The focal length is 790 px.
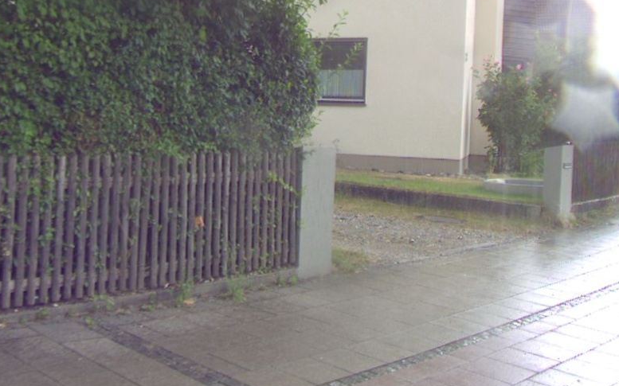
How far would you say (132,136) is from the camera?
18.9 feet

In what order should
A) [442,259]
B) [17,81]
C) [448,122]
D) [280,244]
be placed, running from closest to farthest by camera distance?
[17,81], [280,244], [442,259], [448,122]

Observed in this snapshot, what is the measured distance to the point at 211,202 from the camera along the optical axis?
6313 mm

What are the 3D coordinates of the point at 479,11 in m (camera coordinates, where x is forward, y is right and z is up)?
(20.24, 4.06, 4.31)

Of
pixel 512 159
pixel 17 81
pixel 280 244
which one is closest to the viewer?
pixel 17 81

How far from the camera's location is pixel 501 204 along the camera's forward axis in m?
12.6

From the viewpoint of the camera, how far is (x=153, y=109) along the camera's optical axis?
594 cm

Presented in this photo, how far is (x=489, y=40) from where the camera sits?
20543mm

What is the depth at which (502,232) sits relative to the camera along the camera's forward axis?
35.8 feet

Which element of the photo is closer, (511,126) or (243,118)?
(243,118)

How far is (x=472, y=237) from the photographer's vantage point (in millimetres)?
10459

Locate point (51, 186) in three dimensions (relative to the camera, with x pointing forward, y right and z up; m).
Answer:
(5.06, -1.71, 0.03)

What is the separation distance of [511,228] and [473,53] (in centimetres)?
824

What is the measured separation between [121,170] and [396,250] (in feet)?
13.3

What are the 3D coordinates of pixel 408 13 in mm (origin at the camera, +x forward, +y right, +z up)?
(17019, 2009, 3641)

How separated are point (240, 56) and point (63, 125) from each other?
215 centimetres

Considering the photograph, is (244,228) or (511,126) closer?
(244,228)

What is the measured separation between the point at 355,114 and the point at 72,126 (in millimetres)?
12354

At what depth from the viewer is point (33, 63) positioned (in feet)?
16.3

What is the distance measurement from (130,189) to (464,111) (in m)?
12.2

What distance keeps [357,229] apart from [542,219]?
3.14 metres

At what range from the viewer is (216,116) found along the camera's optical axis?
20.8 ft

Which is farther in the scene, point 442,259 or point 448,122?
point 448,122
